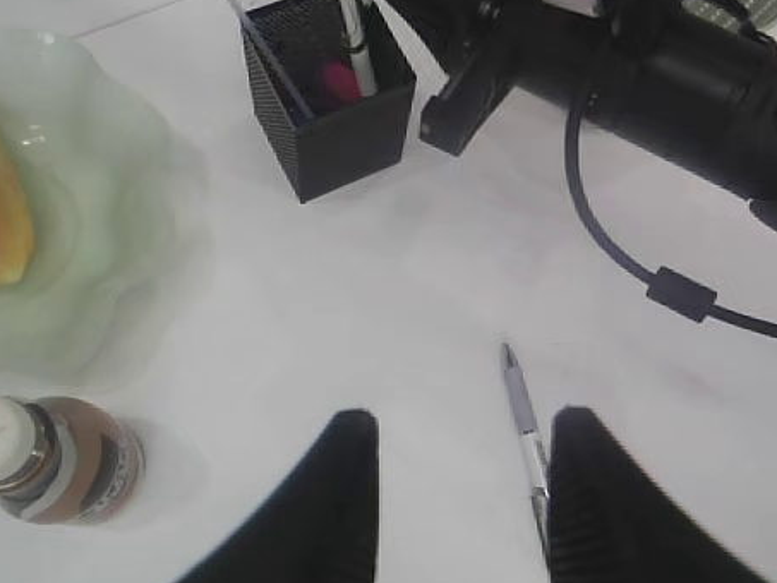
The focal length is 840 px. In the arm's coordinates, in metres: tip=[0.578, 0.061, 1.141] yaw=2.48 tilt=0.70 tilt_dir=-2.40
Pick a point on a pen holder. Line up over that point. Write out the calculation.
Pen holder: at (330, 148)
Where the gripper would land: (360, 516)
Error right in the picture: about -0.030 m
Error up in the picture: about 0.196 m
Picture right, in the arm's axes = (cos(yaw), sin(yaw)) = (cos(2.48), sin(2.48)) = (-0.789, 0.614)
Picture up, in the arm's axes = (-sin(yaw), cos(yaw)) = (-0.614, -0.789)
Move = error right * picture right + error up * picture up = -0.030 * (-0.789, 0.614) + 0.196 * (-0.614, -0.789) = (-0.097, -0.173) m
Target = tip + move = (0.578, 0.061) + (-0.097, -0.173) = (0.481, -0.112) m
Distance to move = sqrt((-0.097)^2 + (-0.173)^2) = 0.198 m
Lined up before moving (within 0.02 m)? 0.198 >= 0.02, so no
